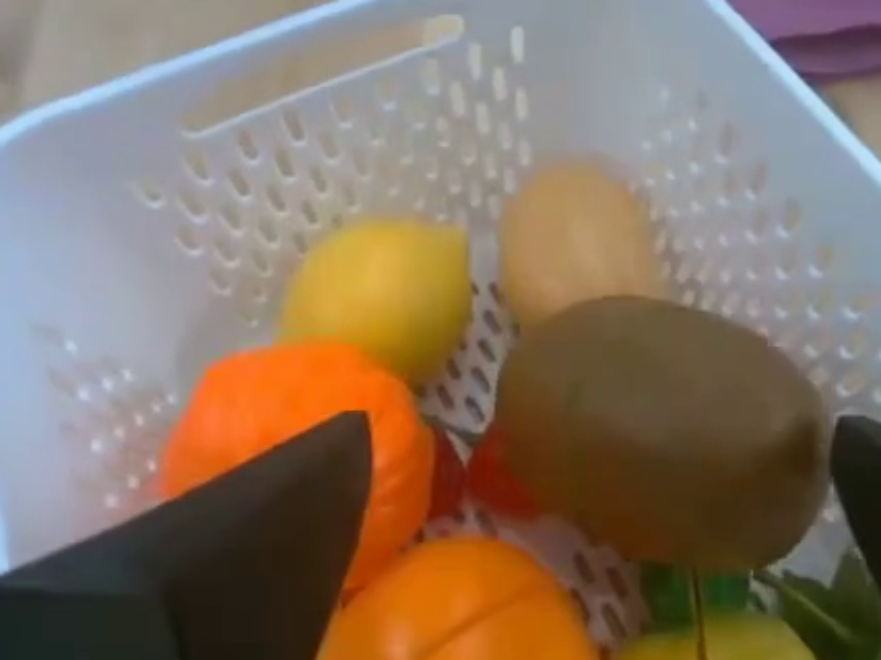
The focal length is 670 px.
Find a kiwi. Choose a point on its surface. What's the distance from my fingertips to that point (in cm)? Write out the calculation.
Where the fingertips would meet: at (598, 463), depth ≈ 10.9 cm
Kiwi: at (663, 423), depth ≈ 12.5 cm
Forward = object depth - fingertip depth = 12.5 - 10.9 = 1.6 cm
Right of the fingertips ≈ 1.4 cm
Down from the fingertips ≈ -0.5 cm
Total distance = sqrt(forward^2 + right^2 + down^2) = sqrt(1.6^2 + 1.4^2 + (-0.5)^2) = 2.2 cm
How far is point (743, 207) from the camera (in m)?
0.15
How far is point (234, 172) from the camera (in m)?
0.15
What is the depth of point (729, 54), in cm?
13.4
